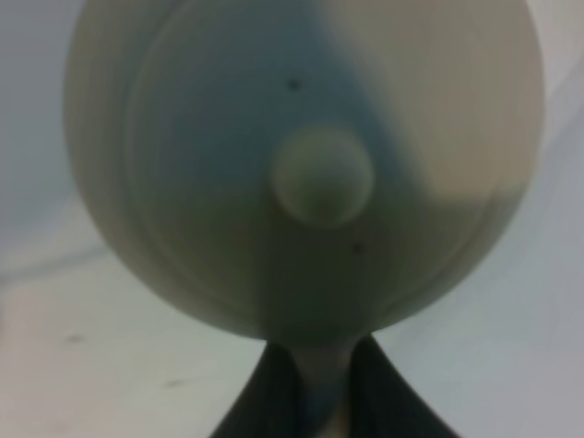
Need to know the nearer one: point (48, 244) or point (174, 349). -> point (48, 244)
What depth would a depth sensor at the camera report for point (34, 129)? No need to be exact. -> 0.14 m
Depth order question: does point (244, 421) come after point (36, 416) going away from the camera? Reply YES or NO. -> NO
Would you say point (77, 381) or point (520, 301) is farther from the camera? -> point (520, 301)
